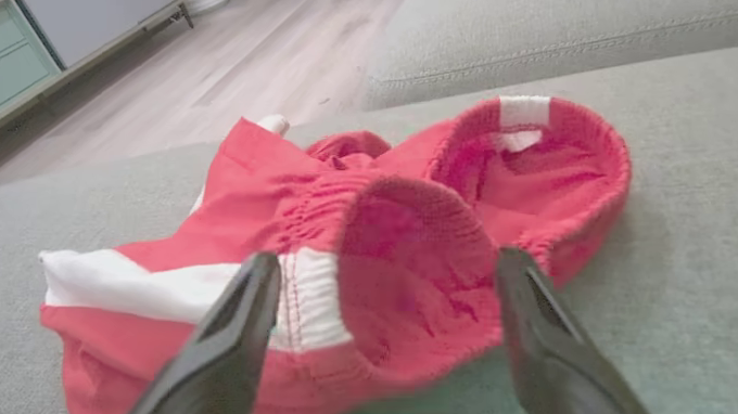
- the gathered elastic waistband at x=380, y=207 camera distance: 162 mm
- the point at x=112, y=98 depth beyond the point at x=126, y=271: 2135 mm
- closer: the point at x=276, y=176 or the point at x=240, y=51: the point at x=276, y=176
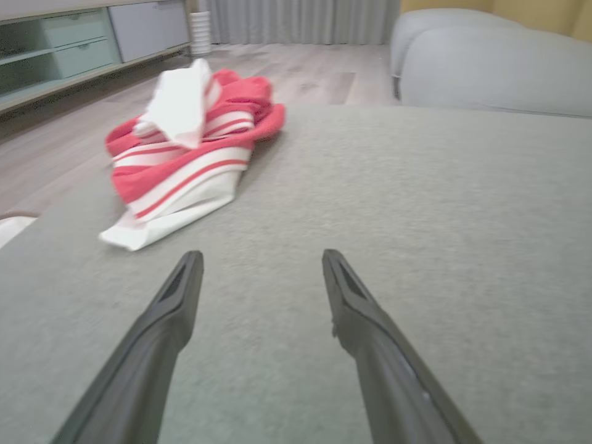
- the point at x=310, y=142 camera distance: 306 mm
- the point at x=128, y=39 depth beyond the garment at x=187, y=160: 1689 mm
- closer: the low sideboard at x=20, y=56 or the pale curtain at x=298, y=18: the low sideboard
